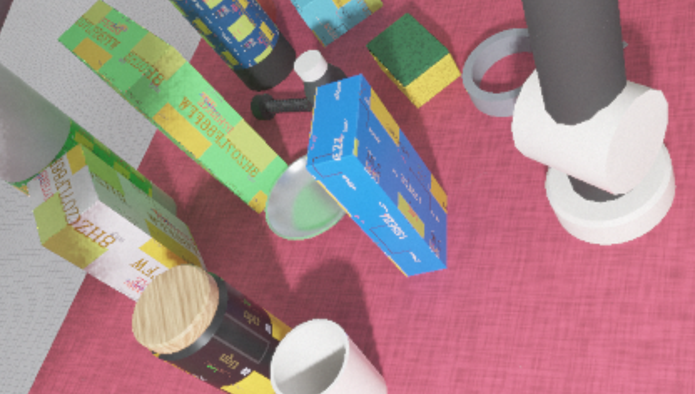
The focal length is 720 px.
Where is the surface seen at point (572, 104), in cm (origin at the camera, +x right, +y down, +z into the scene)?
(15.7, -6.5, 49.2)

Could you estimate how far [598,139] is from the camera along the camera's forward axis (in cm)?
49.0

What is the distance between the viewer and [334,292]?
70.2 centimetres

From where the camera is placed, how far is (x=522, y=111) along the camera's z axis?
541 mm

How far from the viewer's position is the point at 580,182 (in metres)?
0.56

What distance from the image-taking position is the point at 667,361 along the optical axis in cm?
50.4

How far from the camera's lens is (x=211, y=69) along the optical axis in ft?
3.35

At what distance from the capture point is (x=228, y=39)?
0.88 metres

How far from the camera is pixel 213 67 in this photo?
102.1 cm

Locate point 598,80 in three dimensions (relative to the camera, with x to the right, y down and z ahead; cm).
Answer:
(17.1, -7.9, 47.6)

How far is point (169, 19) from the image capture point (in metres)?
2.62
